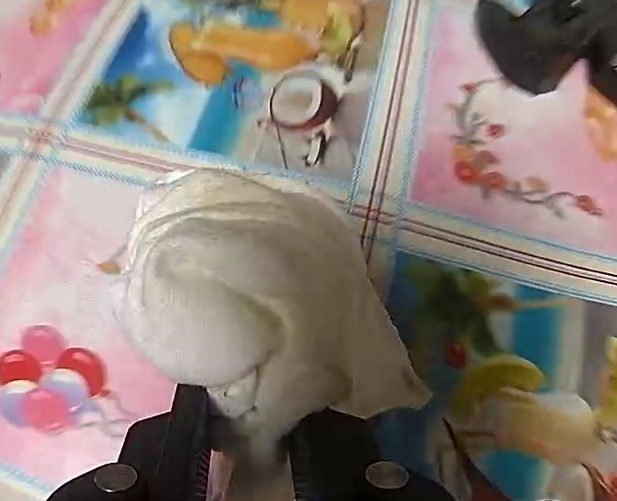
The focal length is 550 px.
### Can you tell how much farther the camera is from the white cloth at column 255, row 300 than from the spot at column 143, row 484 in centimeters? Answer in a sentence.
From the viewpoint, the white cloth at column 255, row 300 is farther than the spot at column 143, row 484 by approximately 3.2 cm.

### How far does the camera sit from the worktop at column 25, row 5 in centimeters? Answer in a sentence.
The camera depth at the worktop at column 25, row 5 is 26.5 cm.

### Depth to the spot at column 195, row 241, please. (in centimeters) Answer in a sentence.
The z-distance from the camera to the spot at column 195, row 241 is 10.8 cm.

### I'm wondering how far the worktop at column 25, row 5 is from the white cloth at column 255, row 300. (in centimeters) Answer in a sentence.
Measured in 3D, the distance from the white cloth at column 255, row 300 to the worktop at column 25, row 5 is 26.6 cm.

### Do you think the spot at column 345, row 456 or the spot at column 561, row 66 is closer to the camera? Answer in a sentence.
Of the spot at column 345, row 456 and the spot at column 561, row 66, the one in front from the camera's view is the spot at column 345, row 456.

